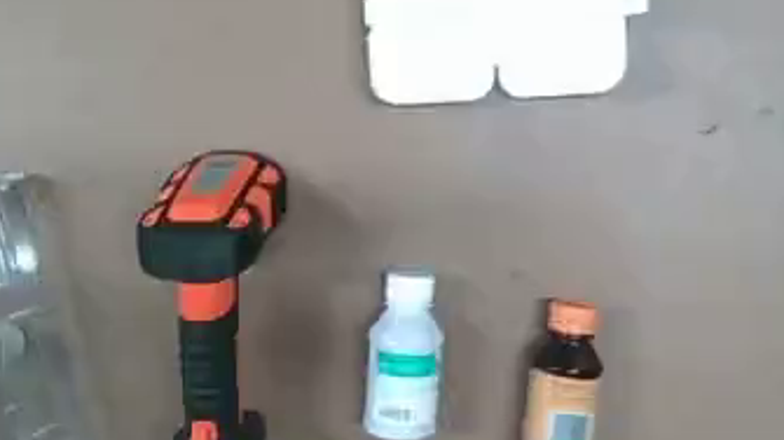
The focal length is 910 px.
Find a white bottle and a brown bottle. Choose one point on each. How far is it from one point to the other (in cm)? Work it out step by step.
White bottle: at (406, 338), depth ≈ 53.8 cm
Brown bottle: at (558, 436), depth ≈ 53.7 cm
Offset across the image ≈ 10.7 cm
Depth offset = 53.8 - 53.7 = 0.1 cm
Distance = √(offset across the image² + depth offset²) = √(10.7² + 0.1²) = 10.7 cm
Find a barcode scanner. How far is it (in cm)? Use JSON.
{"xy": [209, 225], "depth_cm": 46.5}
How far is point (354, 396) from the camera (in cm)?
58.6
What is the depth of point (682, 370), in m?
0.570
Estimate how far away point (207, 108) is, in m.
0.569
